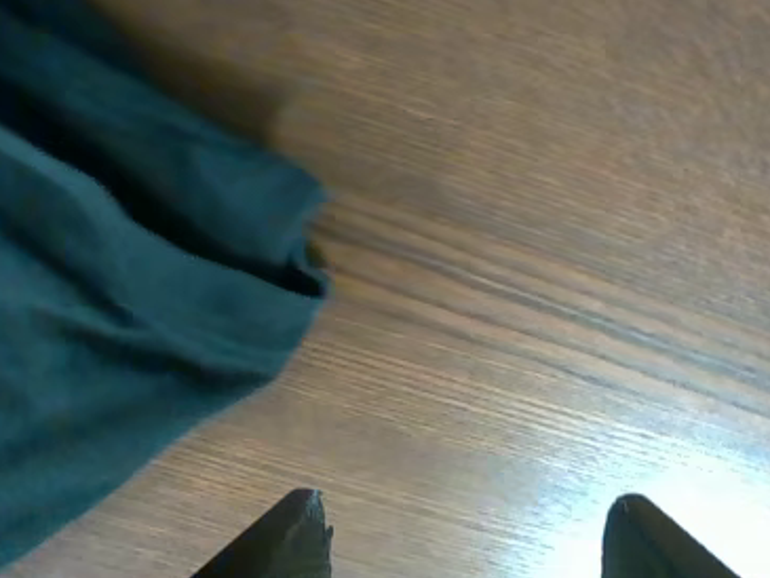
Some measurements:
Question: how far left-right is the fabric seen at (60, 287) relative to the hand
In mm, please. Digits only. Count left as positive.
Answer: 134

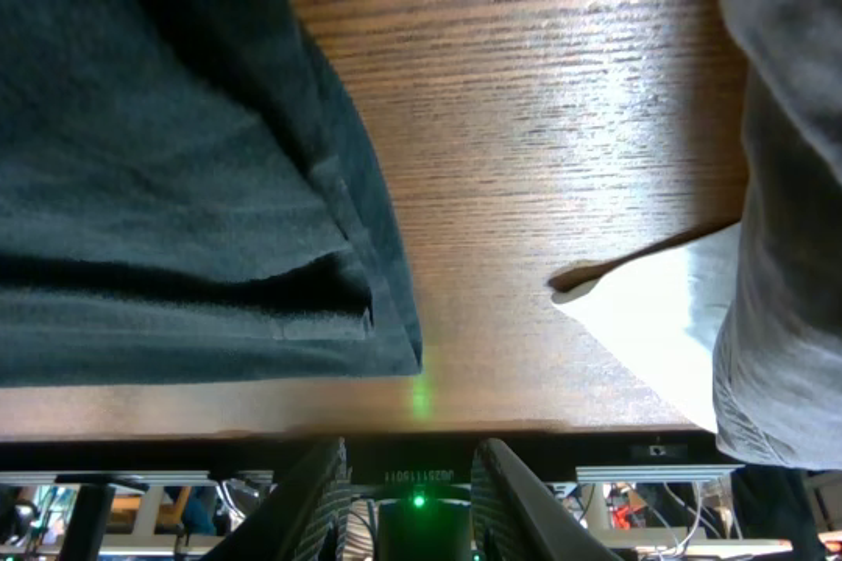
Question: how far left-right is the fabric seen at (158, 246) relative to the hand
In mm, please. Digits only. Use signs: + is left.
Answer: 63

